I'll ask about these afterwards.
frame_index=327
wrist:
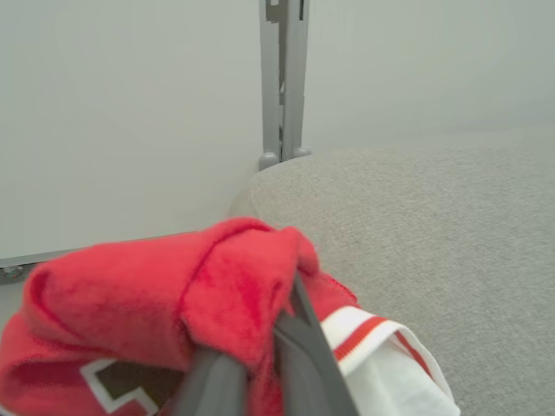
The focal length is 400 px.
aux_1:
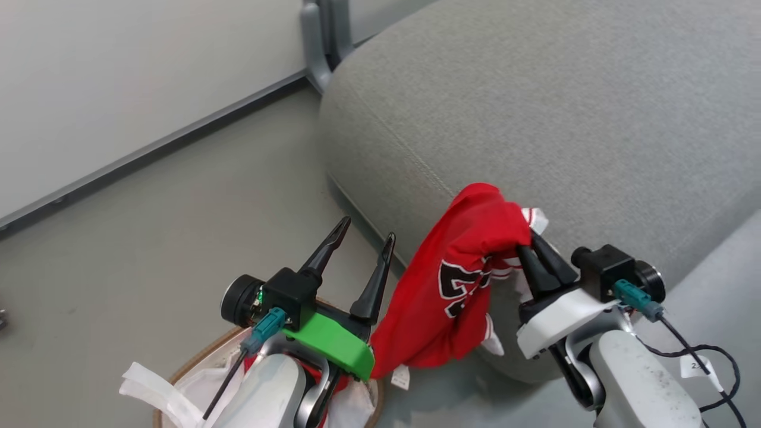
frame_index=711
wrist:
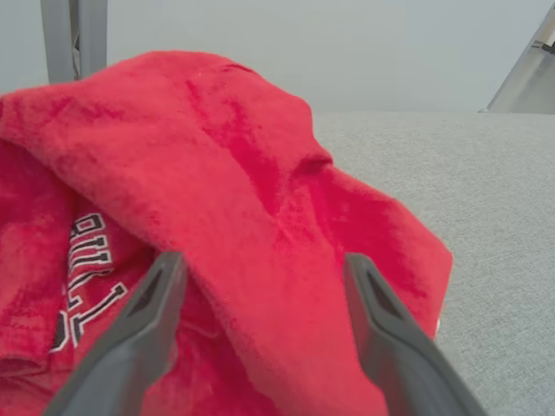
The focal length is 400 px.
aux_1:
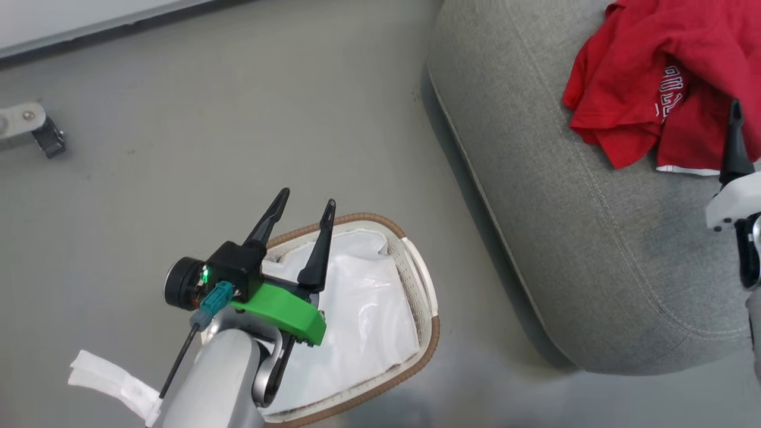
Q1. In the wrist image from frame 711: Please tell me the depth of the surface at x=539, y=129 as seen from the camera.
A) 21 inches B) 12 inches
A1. A)

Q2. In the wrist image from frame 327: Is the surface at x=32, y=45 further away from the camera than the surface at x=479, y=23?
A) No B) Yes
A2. A)

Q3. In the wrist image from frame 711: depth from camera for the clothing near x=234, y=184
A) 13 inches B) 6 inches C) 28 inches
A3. B)

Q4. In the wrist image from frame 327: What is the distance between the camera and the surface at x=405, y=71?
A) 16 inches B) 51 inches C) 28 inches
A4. C)

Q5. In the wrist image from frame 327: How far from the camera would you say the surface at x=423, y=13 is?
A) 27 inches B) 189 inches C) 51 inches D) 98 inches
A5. A)

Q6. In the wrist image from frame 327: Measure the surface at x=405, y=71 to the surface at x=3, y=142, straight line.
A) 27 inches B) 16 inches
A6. A)

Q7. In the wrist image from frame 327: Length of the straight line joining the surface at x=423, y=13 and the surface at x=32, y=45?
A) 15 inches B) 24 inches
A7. B)

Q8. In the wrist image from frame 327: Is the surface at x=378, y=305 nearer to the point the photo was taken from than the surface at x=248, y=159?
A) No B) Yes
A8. B)

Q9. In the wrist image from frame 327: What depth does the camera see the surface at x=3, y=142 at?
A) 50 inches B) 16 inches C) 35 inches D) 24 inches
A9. D)

